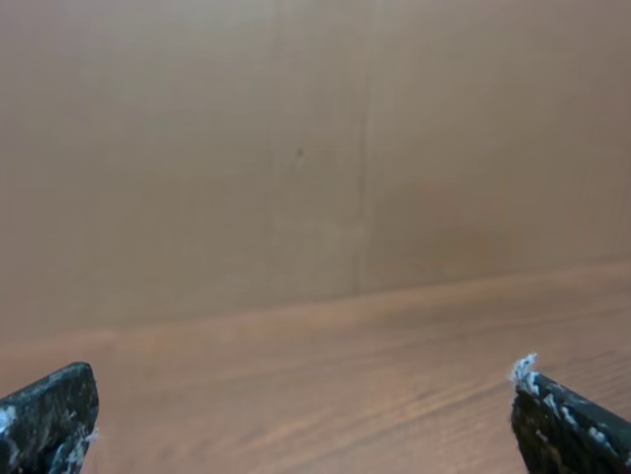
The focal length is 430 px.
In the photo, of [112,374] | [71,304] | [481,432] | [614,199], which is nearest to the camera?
[481,432]

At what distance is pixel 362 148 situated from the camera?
2.101ft

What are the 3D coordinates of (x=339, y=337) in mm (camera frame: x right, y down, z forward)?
(32, 133, 566)

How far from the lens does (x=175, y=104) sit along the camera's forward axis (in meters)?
0.55

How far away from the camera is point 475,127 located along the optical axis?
2.265 ft

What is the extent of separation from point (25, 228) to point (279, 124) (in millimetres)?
352

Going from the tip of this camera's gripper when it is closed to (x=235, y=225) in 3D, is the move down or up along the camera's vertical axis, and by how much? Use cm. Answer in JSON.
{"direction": "up", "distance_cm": 5.0}

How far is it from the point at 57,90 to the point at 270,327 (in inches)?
15.60

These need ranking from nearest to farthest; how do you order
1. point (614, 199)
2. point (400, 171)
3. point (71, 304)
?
point (71, 304) < point (400, 171) < point (614, 199)

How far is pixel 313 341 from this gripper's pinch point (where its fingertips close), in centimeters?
47.4

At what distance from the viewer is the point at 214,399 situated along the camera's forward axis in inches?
17.51

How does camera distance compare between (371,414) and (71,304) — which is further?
(71,304)

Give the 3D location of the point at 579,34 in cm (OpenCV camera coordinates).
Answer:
(43.5, -33.3, 70.3)

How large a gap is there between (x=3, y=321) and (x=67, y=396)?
594 mm

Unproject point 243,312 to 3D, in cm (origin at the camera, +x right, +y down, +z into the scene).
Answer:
(-10.6, 11.2, 63.3)

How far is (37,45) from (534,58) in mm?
707

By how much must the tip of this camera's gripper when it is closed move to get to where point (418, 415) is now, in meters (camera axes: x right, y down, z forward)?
(0.105, 0.144, 0.332)

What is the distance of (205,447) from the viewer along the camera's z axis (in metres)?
0.38

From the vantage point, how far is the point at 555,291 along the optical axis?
71.2 centimetres

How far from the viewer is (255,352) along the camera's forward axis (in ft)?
1.75

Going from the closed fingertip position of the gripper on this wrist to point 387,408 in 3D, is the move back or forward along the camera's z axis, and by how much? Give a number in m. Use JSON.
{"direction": "forward", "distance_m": 0.340}

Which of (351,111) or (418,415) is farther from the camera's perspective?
(351,111)

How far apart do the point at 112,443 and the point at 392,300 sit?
429mm

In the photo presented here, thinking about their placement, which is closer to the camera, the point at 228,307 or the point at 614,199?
the point at 228,307

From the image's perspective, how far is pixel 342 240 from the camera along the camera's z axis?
672 mm

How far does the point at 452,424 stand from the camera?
0.41 meters

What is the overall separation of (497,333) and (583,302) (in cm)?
20.3
